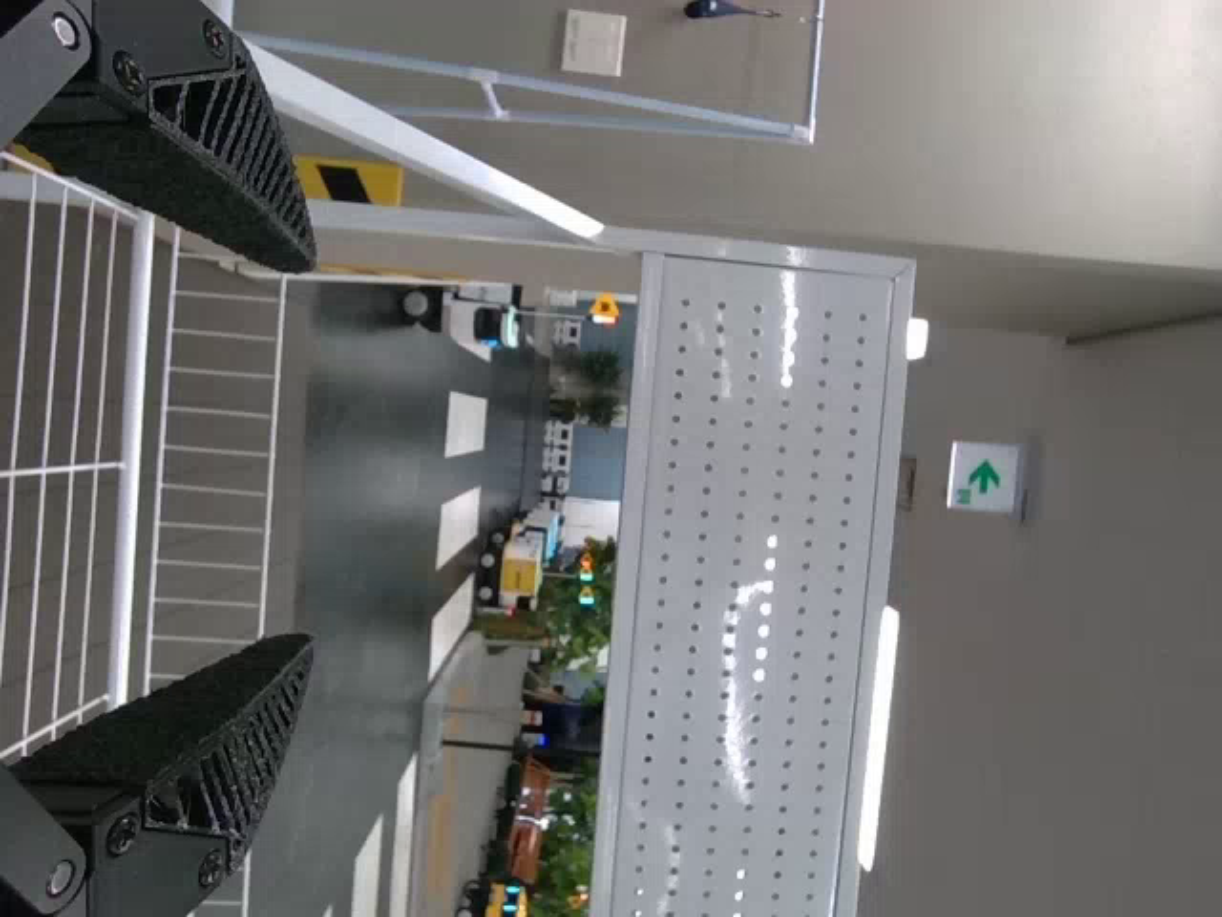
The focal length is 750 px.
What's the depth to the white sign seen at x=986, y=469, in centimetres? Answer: 248.9
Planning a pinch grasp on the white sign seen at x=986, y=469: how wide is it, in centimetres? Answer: 23.3
